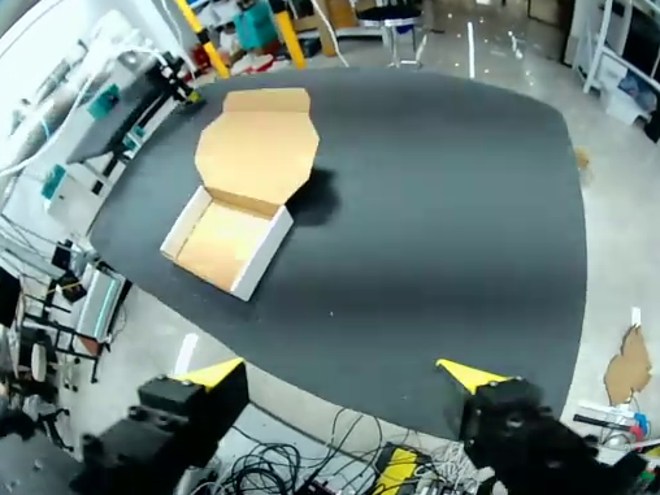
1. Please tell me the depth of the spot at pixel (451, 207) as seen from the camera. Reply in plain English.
It's about 14.6 inches away.
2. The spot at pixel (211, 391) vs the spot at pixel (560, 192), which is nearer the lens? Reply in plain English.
The nearer one is the spot at pixel (211, 391).
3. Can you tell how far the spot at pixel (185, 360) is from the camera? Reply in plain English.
Roughly 46.2 inches from the viewpoint.
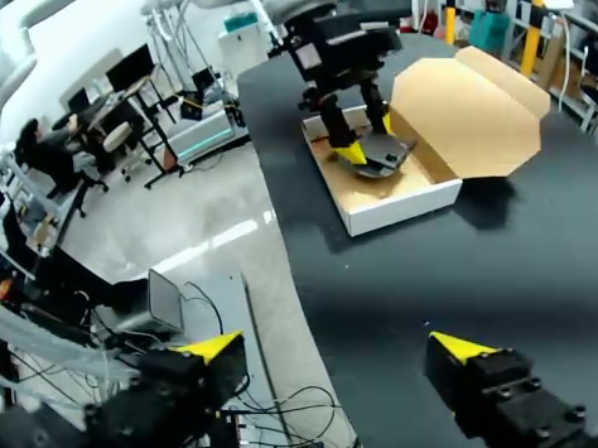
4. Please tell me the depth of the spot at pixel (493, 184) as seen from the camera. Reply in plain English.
It's about 11.5 inches away.
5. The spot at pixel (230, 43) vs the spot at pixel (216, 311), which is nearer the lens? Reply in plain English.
The nearer one is the spot at pixel (216, 311).
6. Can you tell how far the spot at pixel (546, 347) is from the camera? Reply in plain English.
Roughly 6.3 inches from the viewpoint.
